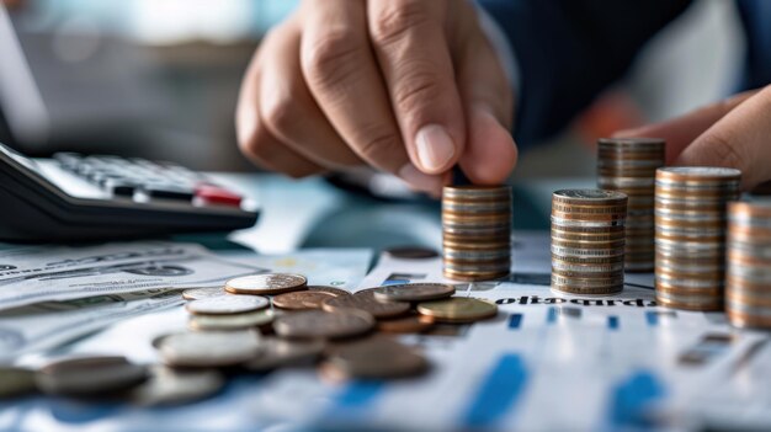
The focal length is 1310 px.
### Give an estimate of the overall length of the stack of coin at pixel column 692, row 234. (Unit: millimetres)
Roughly 37 mm

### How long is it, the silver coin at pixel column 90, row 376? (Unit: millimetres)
Roughly 25 mm

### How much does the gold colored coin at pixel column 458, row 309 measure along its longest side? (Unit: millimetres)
Roughly 21 mm

